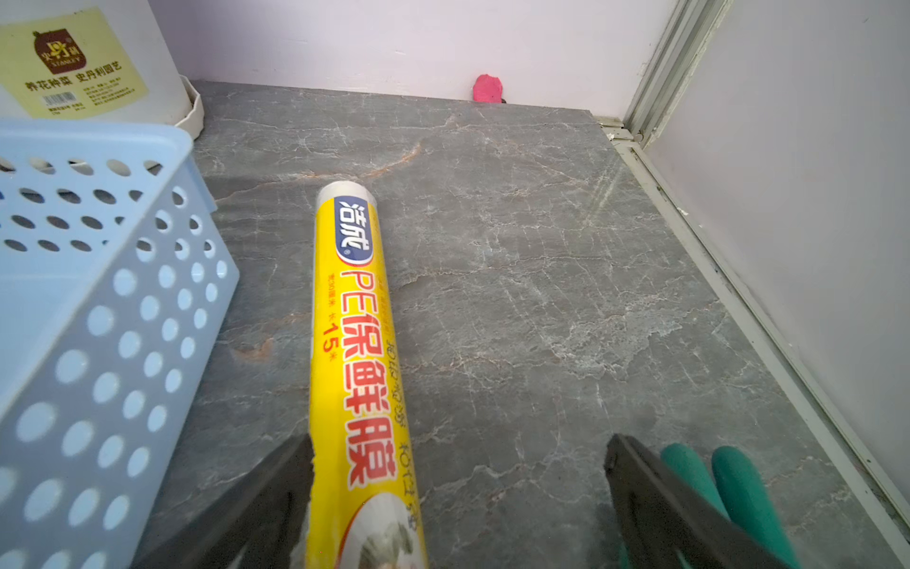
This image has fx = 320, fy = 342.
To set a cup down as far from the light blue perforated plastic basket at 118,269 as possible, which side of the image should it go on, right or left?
Right
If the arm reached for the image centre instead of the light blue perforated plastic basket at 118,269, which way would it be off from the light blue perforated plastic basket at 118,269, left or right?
Right
